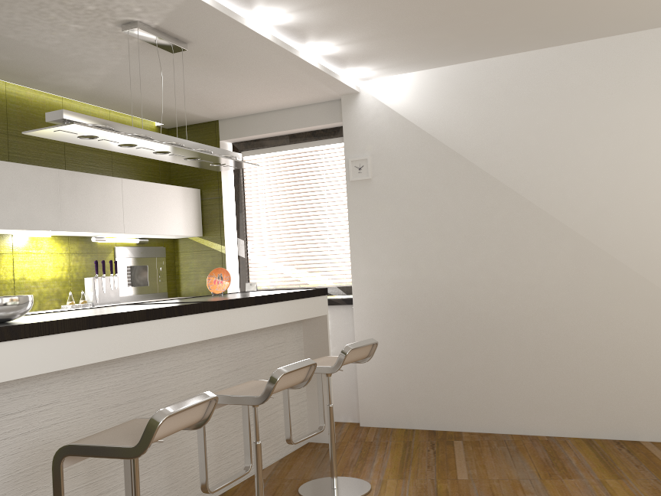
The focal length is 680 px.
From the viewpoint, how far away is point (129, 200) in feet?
17.3

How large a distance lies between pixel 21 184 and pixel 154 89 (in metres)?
1.22

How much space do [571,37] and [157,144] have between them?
2917mm

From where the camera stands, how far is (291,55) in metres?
4.39

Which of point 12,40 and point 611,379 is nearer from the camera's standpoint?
point 12,40

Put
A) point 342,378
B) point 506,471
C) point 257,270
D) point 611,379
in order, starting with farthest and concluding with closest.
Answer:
point 257,270, point 342,378, point 611,379, point 506,471

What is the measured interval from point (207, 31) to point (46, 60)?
3.65 ft

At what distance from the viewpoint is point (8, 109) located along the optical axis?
4.67 m

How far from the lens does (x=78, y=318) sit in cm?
271

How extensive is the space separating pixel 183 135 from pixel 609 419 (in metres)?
4.25

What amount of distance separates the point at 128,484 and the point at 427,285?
122 inches

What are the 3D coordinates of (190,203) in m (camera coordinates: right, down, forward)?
(-1.25, -0.40, 6.02)

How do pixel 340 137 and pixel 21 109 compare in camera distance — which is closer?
pixel 21 109

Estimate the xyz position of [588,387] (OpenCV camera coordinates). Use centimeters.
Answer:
(179, 97, 476)

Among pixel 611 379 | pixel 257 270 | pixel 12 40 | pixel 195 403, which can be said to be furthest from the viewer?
pixel 257 270

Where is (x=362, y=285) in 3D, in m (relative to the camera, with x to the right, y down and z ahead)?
(0.25, 0.30, 5.43)

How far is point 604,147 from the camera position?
473 centimetres

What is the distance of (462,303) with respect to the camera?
5108mm

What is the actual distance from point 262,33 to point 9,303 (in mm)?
2196

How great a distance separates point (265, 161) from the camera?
6148 millimetres

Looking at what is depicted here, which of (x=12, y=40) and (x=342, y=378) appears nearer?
(x=12, y=40)

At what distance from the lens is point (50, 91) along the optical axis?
15.9 ft

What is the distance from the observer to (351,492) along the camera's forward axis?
3817 mm
